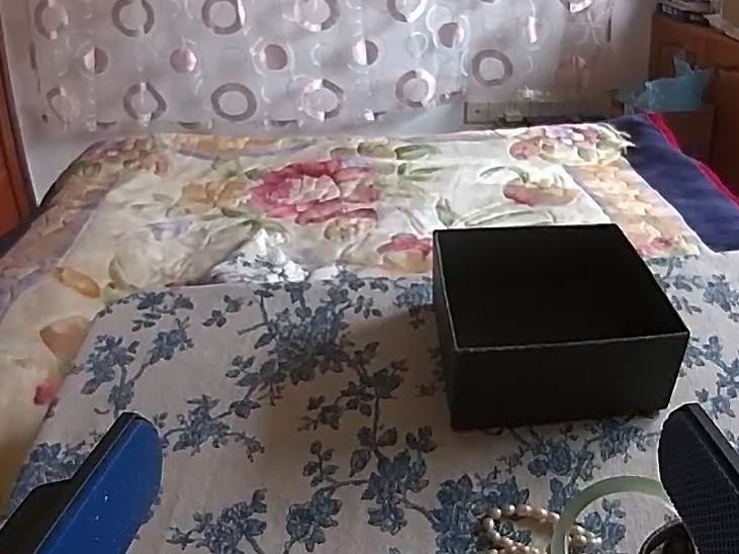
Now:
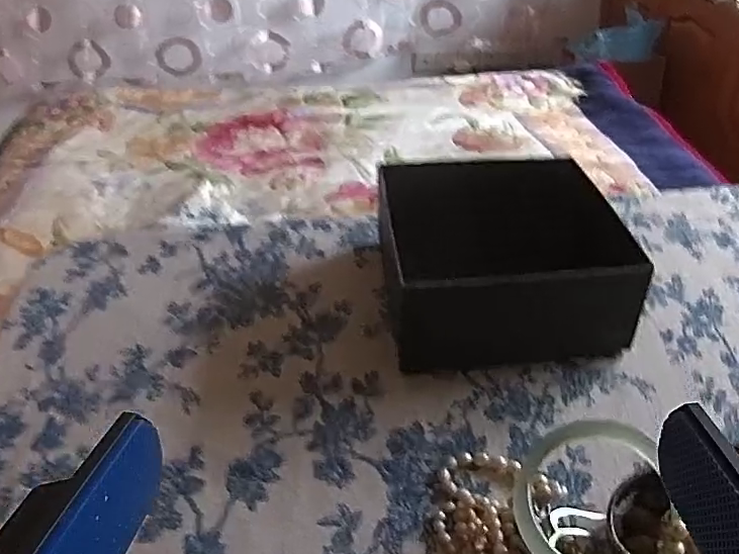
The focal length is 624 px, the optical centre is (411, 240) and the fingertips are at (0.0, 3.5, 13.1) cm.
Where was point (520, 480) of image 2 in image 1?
[559, 530]
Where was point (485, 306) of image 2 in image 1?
[534, 368]
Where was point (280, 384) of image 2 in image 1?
[339, 436]
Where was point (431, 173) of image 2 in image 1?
[481, 239]
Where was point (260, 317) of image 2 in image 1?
[320, 373]
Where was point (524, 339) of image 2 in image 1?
[567, 397]
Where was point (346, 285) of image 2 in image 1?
[402, 344]
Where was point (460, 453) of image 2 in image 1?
[504, 504]
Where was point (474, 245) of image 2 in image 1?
[523, 306]
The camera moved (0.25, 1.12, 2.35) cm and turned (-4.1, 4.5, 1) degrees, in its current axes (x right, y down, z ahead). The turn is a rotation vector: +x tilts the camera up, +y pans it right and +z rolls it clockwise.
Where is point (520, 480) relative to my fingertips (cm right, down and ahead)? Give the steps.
Same point in image 1: (559, 530)
Lens distortion: too large to triangulate
Depth ~ 21.8 cm
Right of the camera ~ 4.1 cm
Down from the camera ~ 9.0 cm
Offset = (right, down, depth) - fingertips = (4.1, 9.0, 21.8) - (0.0, 3.5, 13.1) = (4.1, 5.5, 8.7) cm
Would the fingertips close on that exact spot? no
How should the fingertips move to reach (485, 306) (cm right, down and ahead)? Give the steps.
Same point in image 1: (534, 368)
Lens distortion: too large to triangulate
Depth ~ 28.6 cm
Right of the camera = (x - centre x) * depth / focal length = (485 - 411) * 28.6 / 624 = 3.4 cm
Down from the camera = (y - centre y) * depth / focal length = (306 - 240) * 28.6 / 624 = 3.0 cm
Offset = (right, down, depth) - fingertips = (3.4, 3.0, 28.6) - (0.0, 3.5, 13.1) = (3.4, -0.5, 15.5) cm
Would the fingertips close on that exact spot? no
